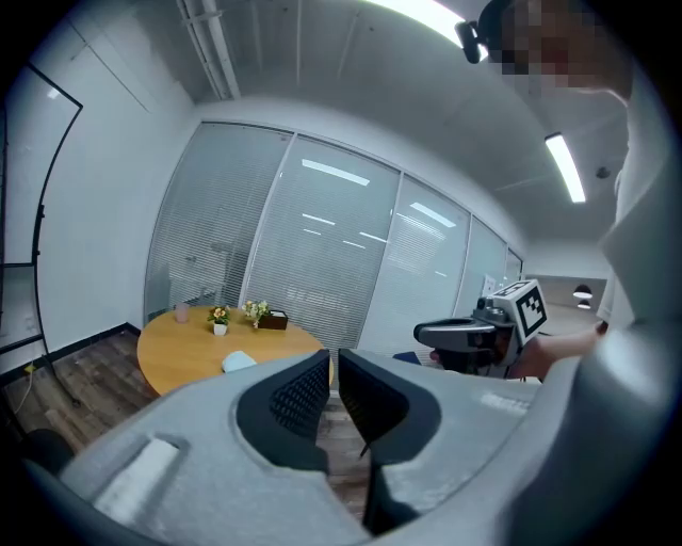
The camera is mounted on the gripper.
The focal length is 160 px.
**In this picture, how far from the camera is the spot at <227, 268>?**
1.26 metres

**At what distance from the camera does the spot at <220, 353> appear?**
0.60 metres

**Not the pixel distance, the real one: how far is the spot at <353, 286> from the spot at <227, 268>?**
1.17 metres

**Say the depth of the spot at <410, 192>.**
1.63 metres

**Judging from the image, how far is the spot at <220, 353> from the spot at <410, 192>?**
2.13 metres

